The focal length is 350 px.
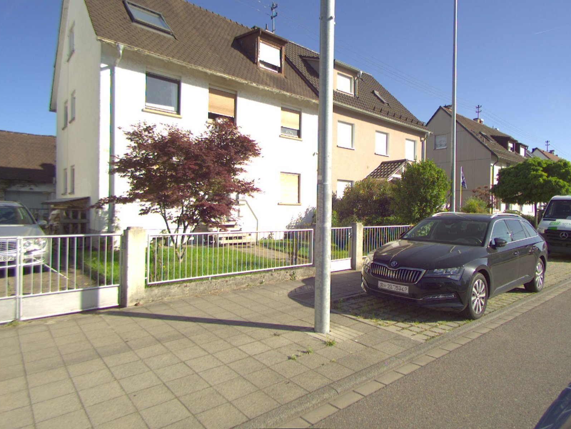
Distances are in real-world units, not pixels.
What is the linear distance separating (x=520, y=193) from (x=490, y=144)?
7931mm

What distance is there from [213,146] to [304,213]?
733 cm

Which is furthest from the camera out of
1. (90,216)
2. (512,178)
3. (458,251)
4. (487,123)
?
(487,123)

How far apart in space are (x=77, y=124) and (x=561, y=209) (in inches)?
732

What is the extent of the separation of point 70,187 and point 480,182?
29350 mm

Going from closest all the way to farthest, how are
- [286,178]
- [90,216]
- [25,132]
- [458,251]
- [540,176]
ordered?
[458,251] < [90,216] < [286,178] < [540,176] < [25,132]

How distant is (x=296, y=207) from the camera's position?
15.4 metres

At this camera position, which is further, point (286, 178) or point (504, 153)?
point (504, 153)

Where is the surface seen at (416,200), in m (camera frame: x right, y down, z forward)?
(4.09, -0.41, 10.96)

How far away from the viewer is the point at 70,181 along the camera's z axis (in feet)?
46.8

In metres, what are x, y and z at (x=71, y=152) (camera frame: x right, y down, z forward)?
(-8.34, -2.35, 14.01)

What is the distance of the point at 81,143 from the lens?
12.5 metres

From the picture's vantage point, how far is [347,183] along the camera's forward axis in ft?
55.8

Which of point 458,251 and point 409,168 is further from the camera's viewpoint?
point 409,168

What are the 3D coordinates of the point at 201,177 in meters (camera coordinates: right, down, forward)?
(-1.79, -0.75, 7.59)

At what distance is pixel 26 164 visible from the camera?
2160 cm

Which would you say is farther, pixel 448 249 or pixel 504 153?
pixel 504 153

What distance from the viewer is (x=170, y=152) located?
7.62m

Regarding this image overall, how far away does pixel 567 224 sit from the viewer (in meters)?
11.6

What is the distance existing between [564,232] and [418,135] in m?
10.8

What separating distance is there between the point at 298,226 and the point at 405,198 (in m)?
5.62

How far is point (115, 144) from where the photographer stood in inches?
418

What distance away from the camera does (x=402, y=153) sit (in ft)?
65.9
